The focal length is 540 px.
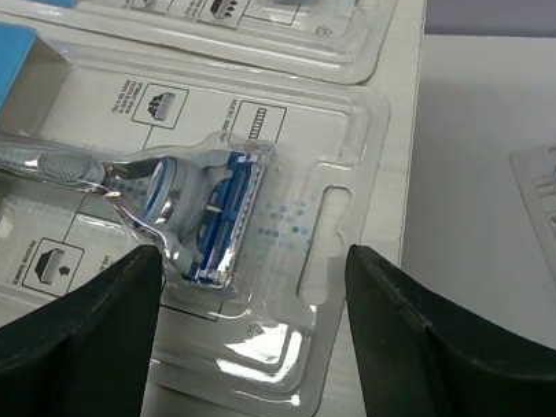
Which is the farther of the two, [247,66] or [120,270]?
[247,66]

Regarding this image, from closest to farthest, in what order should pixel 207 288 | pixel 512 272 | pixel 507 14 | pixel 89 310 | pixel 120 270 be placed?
1. pixel 89 310
2. pixel 120 270
3. pixel 207 288
4. pixel 512 272
5. pixel 507 14

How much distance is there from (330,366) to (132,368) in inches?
2.10

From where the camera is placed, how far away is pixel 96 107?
0.608 feet

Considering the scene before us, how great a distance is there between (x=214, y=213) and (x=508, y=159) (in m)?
0.446

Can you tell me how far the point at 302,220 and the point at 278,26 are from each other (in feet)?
0.234

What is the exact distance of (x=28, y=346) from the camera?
3.08 inches

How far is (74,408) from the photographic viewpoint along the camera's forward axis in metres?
0.083

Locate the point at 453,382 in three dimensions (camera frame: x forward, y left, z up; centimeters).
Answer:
(6.9, -2.2, -2.1)

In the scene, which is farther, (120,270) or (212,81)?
(212,81)

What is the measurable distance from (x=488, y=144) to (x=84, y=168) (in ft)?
1.520

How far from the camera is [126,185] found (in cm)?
15.4

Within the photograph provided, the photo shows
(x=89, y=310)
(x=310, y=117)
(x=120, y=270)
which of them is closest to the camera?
(x=89, y=310)

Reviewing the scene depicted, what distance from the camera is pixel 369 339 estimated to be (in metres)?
0.120

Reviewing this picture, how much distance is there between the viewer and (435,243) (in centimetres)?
50.5

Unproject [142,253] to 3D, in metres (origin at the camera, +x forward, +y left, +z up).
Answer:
(0.135, 0.034, -0.011)

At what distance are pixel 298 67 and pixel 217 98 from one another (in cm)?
2.9

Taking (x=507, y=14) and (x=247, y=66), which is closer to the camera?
(x=247, y=66)

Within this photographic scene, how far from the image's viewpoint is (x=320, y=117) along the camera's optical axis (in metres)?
0.173

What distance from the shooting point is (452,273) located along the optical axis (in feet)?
1.616

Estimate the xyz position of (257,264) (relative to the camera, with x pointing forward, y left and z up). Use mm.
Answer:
(157, 6, -16)

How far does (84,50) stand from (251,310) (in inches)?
4.60

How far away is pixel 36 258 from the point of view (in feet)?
0.549
